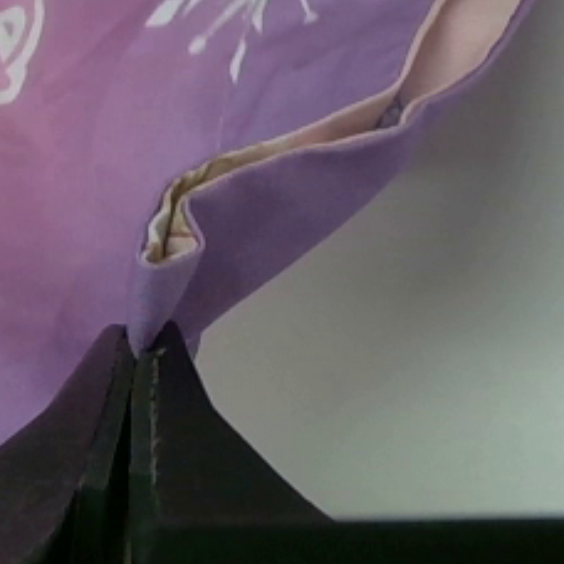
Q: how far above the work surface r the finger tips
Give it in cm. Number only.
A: 12.1
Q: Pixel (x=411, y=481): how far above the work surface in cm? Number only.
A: 0.0
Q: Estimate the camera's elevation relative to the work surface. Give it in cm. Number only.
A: 23.6
